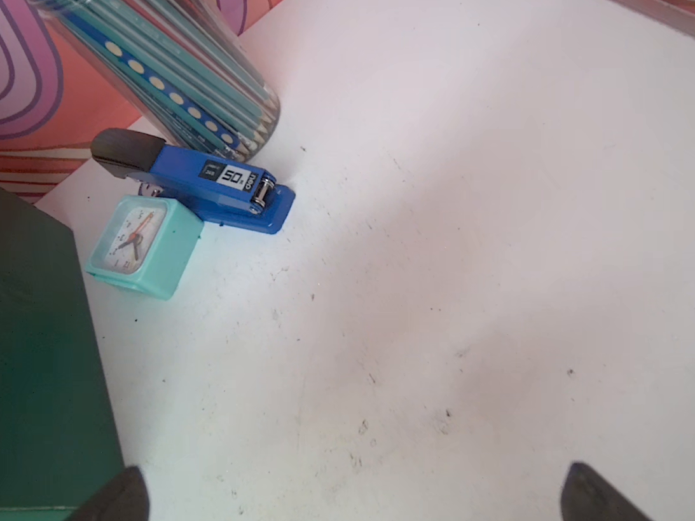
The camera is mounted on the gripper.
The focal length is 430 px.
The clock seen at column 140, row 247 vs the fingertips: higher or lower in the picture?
higher

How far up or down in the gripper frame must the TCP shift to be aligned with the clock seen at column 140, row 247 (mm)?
down 40 mm

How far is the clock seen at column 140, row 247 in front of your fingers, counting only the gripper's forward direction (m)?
~0.192 m

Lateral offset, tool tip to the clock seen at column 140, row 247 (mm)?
left 148 mm

